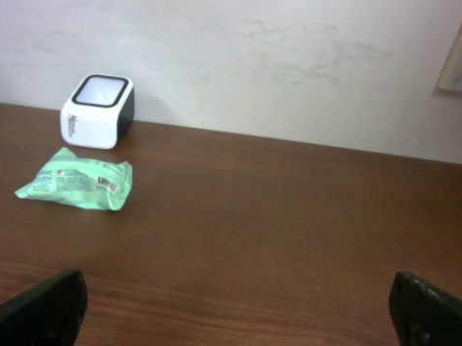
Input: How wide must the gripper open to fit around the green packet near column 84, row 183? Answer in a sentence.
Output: Edge to edge, the green packet near column 84, row 183 spans 5.6 cm.
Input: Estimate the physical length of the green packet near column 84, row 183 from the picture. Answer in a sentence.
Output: Taking its longest dimension, the green packet near column 84, row 183 measures about 10.5 cm.
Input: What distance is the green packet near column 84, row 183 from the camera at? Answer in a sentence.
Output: From the lens, the green packet near column 84, row 183 is about 35.3 cm away.
